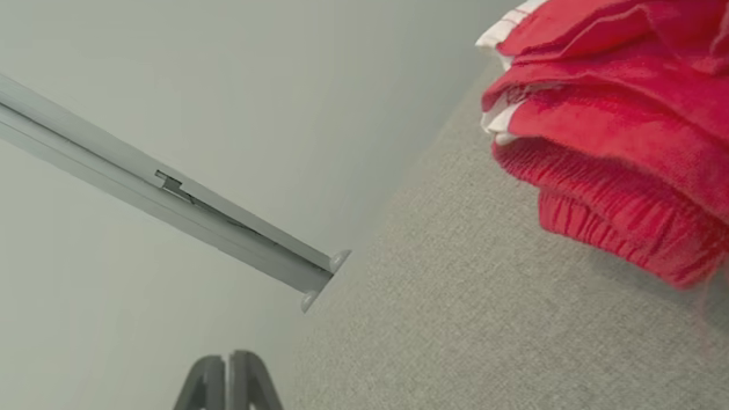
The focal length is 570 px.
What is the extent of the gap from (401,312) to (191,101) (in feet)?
1.537

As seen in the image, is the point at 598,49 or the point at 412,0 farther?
the point at 412,0

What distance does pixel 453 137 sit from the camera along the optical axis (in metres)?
0.425

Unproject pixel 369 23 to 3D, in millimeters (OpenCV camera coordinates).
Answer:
(-3, -203, 719)

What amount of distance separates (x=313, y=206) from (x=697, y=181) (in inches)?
25.38

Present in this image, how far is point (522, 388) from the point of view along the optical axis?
0.232 metres

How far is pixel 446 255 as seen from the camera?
32.8 cm

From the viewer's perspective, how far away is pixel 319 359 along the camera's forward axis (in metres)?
0.385

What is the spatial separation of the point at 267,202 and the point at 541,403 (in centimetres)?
57.7

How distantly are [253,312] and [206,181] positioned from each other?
204 mm

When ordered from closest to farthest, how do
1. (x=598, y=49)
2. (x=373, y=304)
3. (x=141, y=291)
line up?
(x=598, y=49) → (x=373, y=304) → (x=141, y=291)

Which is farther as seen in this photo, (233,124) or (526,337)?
(233,124)

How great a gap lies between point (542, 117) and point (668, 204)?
0.042 metres

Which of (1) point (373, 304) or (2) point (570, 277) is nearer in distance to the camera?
(2) point (570, 277)

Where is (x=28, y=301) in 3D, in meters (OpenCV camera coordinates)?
(-0.472, 0.127, 0.715)

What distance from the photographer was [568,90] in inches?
7.67

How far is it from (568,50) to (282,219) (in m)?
0.609

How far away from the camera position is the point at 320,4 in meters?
0.699

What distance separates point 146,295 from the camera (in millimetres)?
758

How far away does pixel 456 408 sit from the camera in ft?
0.825

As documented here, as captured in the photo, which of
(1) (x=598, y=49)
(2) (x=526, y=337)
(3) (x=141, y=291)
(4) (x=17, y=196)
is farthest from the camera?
(3) (x=141, y=291)

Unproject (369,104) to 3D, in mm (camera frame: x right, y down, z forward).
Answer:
(-2, -119, 749)

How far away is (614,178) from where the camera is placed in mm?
186
